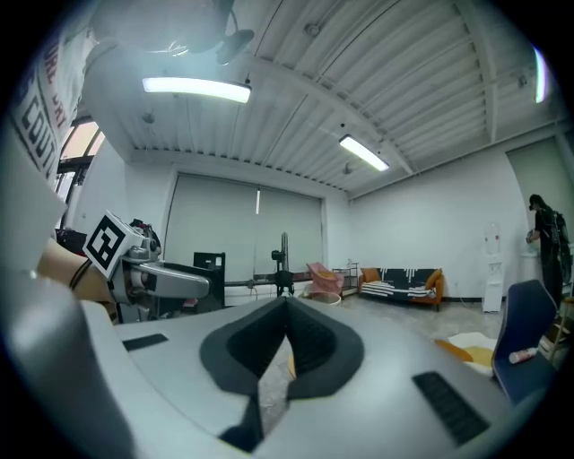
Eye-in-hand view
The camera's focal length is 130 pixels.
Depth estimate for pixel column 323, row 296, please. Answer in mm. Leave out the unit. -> 1943
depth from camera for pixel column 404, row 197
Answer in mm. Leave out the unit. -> 2592
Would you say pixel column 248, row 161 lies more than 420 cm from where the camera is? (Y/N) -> N.
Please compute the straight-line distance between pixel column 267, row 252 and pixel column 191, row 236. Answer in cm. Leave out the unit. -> 158.5
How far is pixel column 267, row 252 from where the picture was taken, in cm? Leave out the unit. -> 289.2
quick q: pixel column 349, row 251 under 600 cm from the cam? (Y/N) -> Y.
